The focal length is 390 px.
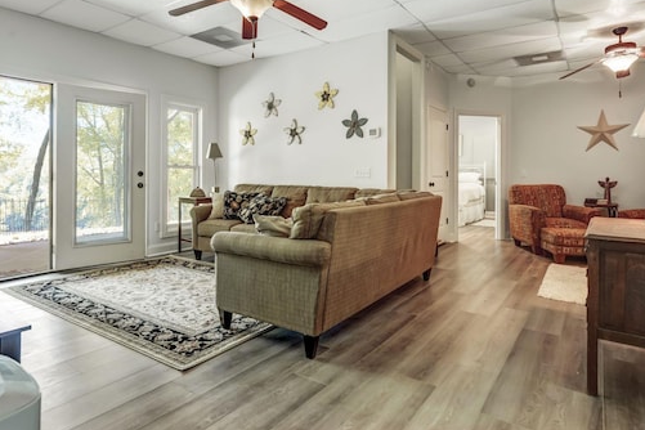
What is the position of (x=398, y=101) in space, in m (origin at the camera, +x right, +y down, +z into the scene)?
(1.05, -1.58, 5.28)

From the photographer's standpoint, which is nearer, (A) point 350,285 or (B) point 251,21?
(A) point 350,285

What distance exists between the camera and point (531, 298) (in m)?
3.45

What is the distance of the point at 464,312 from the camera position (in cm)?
312

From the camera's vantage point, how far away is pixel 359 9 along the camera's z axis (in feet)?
12.4

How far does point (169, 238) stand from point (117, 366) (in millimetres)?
3453

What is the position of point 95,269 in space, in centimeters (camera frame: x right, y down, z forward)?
(-253, 60, 457)

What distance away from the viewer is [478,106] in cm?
627

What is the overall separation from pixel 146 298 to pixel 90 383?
4.60ft

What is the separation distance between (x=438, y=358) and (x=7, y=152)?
22.5ft

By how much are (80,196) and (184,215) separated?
1439mm

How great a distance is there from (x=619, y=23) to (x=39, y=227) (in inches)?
343

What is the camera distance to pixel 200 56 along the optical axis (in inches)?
216

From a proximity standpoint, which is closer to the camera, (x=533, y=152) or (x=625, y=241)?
(x=625, y=241)

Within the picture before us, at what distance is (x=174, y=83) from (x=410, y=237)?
160 inches

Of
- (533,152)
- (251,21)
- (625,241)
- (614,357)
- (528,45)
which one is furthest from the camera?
(533,152)

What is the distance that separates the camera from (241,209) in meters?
4.90

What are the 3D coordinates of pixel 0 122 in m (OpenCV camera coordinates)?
(-4.71, -1.37, 5.91)

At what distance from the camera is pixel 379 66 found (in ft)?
14.4

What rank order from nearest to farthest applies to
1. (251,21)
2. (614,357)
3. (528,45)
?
(614,357) → (251,21) → (528,45)

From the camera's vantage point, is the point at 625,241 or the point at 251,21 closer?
the point at 625,241

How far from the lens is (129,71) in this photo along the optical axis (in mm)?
4957

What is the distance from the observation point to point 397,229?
10.1ft
